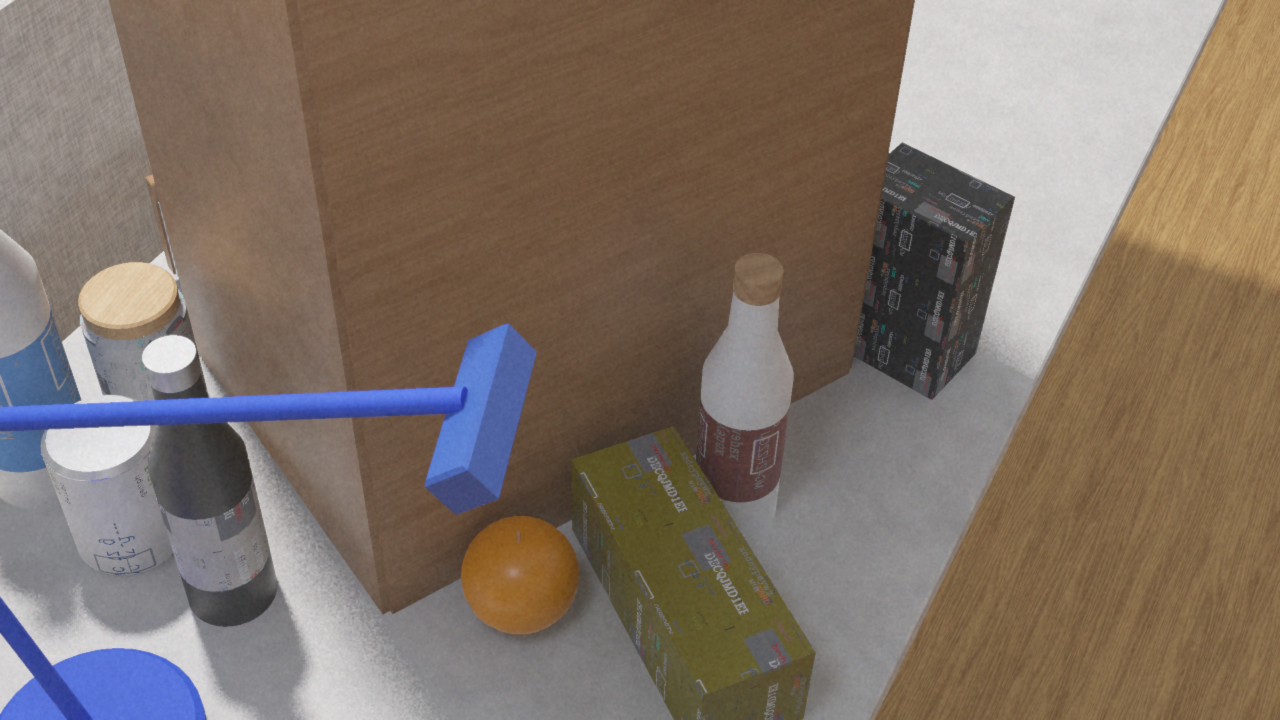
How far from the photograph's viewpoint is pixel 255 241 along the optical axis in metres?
0.953

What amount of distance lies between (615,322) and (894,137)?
1.723 feet

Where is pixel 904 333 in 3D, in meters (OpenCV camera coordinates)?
(0.199, -0.020, 1.203)

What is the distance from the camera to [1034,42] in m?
1.560

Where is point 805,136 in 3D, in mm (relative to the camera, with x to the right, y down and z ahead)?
(106, -143, 1021)

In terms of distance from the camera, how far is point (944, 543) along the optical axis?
3.710 feet

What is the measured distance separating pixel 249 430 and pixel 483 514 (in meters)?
0.227

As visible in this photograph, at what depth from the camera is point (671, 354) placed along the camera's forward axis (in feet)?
3.554

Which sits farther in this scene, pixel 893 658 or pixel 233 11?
pixel 893 658

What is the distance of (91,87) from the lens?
1319mm

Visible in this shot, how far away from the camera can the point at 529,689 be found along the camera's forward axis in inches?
40.94

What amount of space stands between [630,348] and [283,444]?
26.2 cm

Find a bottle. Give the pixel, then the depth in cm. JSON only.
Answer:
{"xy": [207, 499], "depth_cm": 97.4}

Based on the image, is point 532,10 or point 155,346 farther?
point 155,346

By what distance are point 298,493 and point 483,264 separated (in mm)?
316

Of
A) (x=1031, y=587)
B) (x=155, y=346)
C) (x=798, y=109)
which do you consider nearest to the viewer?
(x=155, y=346)

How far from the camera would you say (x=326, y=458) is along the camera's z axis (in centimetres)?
102.9

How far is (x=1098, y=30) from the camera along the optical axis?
5.175 feet
